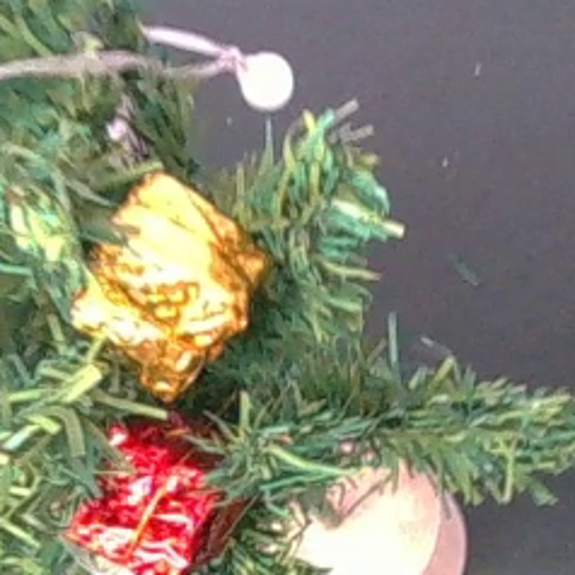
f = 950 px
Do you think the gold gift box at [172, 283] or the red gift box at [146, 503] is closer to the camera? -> The gold gift box is closer to the camera.
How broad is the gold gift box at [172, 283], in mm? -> About 40 millimetres, judging by the image.
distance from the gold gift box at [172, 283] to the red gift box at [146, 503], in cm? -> About 6.3 centimetres.
